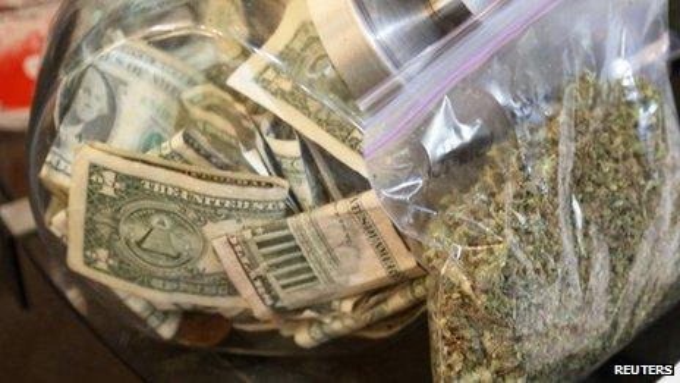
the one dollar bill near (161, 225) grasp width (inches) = 2.5
